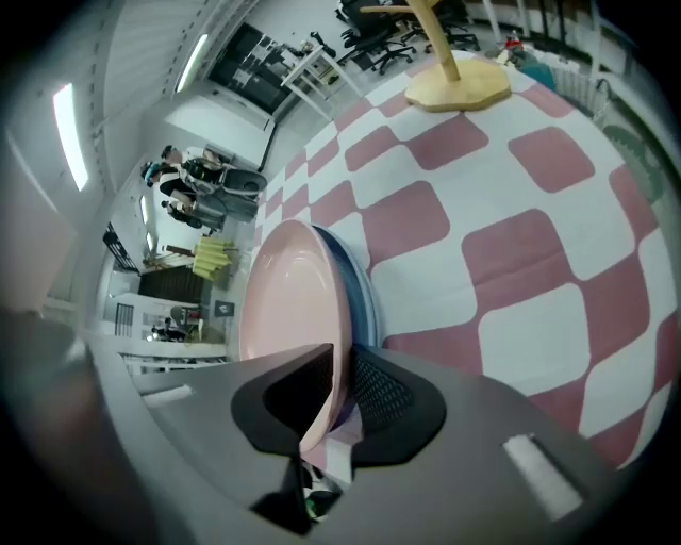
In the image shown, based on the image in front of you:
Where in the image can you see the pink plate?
(279, 309)

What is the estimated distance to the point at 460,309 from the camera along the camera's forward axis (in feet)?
0.35

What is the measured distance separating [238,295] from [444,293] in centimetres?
271.3

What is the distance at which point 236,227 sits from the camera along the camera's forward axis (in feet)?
9.87

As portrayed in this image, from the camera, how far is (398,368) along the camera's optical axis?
0.232 feet

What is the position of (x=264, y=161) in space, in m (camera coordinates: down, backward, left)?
(-2.371, -3.006, 1.723)

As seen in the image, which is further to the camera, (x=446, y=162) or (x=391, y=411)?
(x=446, y=162)

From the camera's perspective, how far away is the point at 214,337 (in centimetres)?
233.2

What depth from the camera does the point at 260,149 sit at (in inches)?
116.90

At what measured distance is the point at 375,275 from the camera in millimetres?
161

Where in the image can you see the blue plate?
(358, 290)

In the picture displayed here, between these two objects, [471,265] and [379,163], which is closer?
[471,265]

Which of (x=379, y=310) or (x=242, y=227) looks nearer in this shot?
(x=379, y=310)

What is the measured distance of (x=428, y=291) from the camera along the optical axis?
0.415 ft

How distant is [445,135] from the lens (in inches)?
5.21

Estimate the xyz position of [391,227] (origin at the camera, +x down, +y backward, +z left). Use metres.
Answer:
(-0.042, -0.160, -0.051)

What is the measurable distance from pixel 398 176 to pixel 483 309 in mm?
158

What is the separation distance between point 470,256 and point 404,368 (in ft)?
0.33

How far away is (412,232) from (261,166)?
3.94 metres
